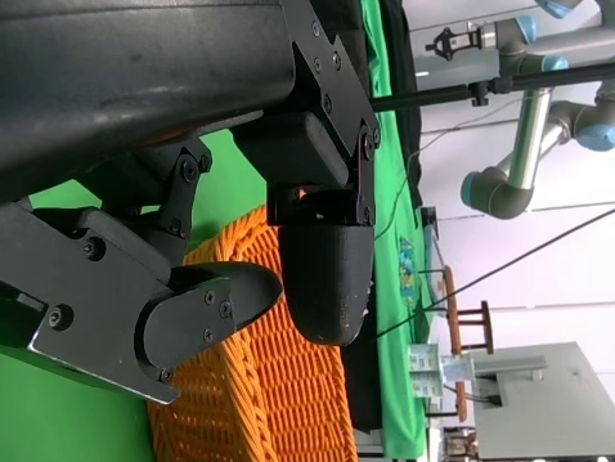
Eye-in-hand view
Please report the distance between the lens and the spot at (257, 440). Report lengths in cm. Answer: 25 centimeters.
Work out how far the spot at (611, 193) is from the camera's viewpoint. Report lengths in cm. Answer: 185 centimeters.
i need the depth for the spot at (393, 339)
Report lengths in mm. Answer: 914 millimeters.
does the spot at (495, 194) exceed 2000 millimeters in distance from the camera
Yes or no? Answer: No.
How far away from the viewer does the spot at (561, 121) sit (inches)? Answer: 61 inches.
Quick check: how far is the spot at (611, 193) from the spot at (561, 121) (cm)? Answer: 50 centimeters.
